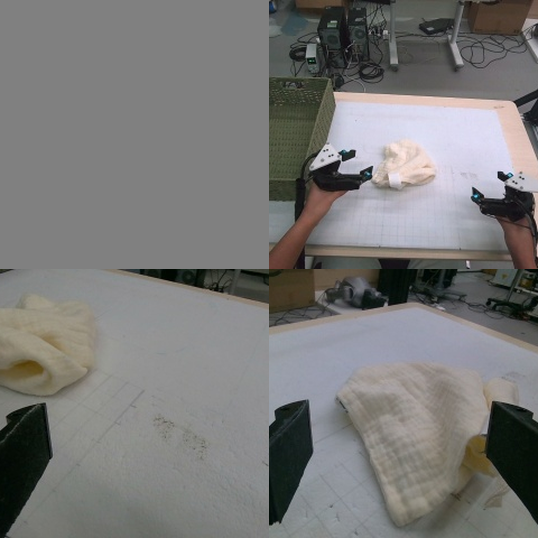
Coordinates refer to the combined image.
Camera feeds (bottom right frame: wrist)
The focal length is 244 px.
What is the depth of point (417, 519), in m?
0.171
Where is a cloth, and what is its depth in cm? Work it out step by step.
Location: (418, 432)
Opposite edges: (368, 453), (484, 401)
Size in the image = √((484 - 368)² + (453 - 401)²) = 127 px
Real size ≈ 10.2 cm
Depth = focal length × real size / size in the image = 244 × 10.2 / 127 = 19.6 cm
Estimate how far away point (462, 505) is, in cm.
18.3
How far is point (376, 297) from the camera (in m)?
2.286
